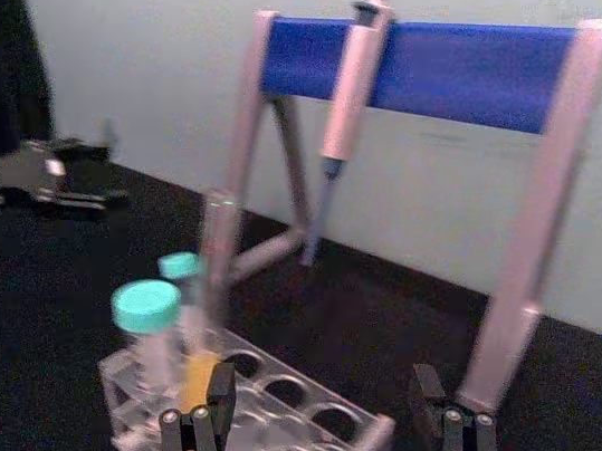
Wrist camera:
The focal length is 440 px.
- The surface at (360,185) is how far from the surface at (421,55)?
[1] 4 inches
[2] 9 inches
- 2
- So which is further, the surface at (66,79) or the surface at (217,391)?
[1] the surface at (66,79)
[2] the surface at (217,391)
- 1
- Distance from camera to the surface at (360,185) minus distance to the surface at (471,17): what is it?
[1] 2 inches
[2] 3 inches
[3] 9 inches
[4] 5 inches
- 4
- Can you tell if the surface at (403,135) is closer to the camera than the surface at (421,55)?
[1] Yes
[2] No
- 2
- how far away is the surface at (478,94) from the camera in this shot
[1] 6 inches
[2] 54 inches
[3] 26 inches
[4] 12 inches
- 4
